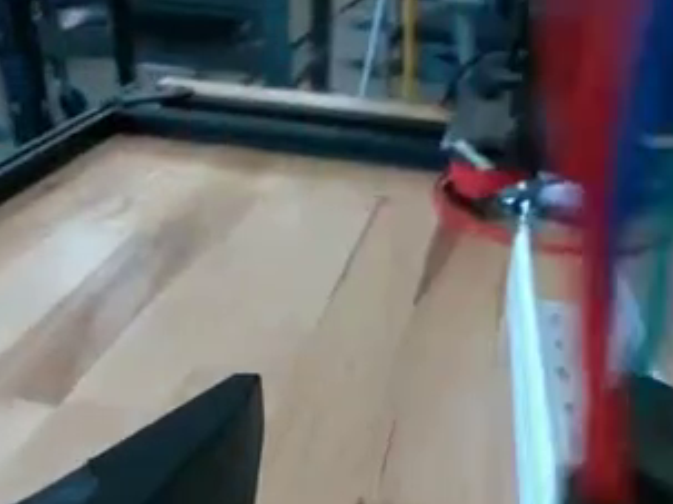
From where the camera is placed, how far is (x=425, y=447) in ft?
0.98

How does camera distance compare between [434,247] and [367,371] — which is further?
[434,247]

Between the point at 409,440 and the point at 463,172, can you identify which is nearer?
the point at 409,440

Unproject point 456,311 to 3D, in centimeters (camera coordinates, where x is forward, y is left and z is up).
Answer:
(39.4, -6.7, -3.3)

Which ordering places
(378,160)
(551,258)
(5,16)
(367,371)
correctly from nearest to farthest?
(367,371), (551,258), (378,160), (5,16)

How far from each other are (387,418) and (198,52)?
227.9 centimetres

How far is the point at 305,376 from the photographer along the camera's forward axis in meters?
0.34

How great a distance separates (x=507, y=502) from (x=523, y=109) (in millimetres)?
384

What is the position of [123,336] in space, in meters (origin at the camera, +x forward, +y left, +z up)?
(0.364, 0.106, -0.042)

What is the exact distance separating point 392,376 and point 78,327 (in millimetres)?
161

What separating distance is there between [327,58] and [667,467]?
2921 millimetres

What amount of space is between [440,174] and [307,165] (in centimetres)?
10.7

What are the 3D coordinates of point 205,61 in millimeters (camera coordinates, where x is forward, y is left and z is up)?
(2432, 430, 631)

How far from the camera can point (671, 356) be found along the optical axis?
0.36 m

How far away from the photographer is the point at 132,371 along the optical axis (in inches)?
13.37

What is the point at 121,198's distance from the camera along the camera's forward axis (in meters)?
0.51

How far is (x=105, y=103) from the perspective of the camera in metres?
0.64

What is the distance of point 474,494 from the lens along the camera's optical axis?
0.28 meters

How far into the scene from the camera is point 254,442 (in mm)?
100

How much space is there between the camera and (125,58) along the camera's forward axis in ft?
6.35

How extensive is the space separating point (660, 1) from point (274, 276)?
0.36m

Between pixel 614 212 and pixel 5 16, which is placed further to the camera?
pixel 5 16

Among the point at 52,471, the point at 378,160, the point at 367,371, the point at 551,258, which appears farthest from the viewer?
the point at 378,160
